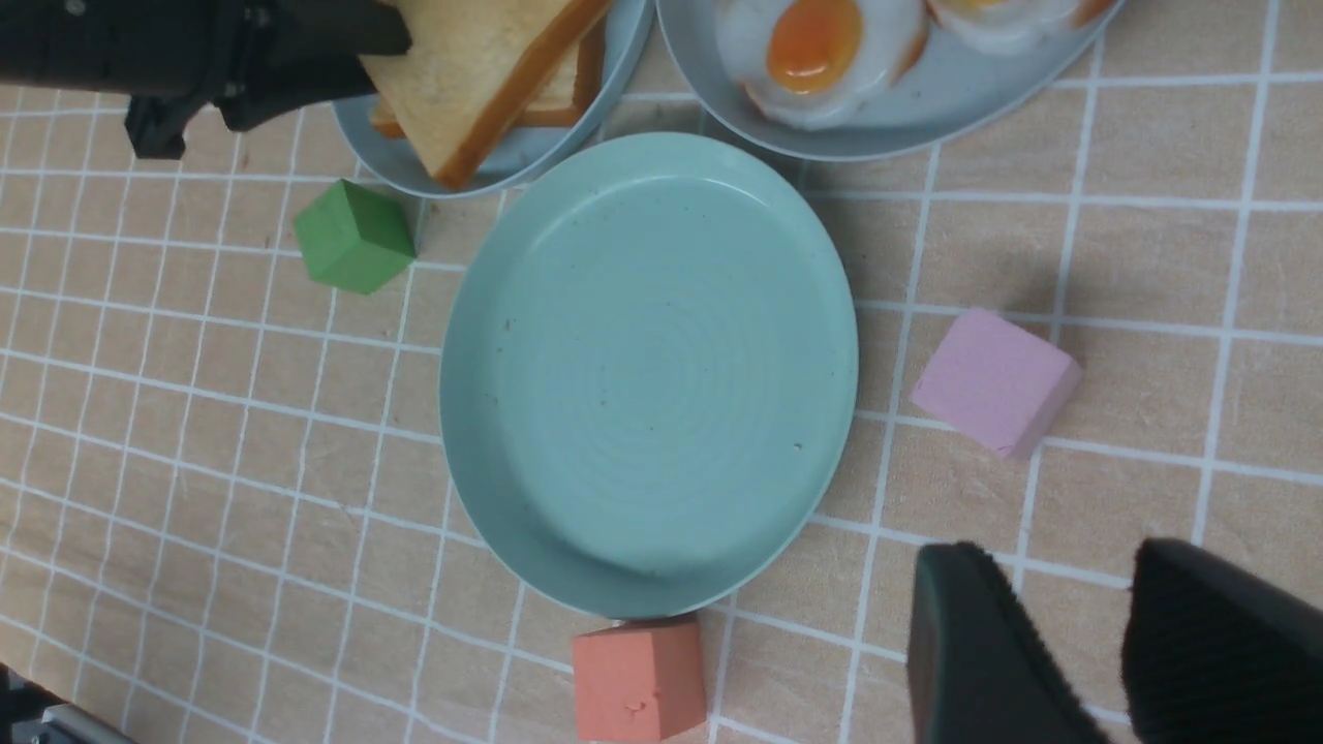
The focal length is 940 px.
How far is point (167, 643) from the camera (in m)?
0.50
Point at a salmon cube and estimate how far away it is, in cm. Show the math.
Position in the image: (641, 681)
Edges: (575, 686), (703, 675)
Apparent span = sqrt((703 - 575)^2 + (686 - 675)^2) = 128 px
Physical span ≈ 4.6 cm
Depth = focal length * physical span / apparent span = 940 * 4.6 / 128 = 33.8 cm
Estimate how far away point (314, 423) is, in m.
0.46
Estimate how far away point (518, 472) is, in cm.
39.9
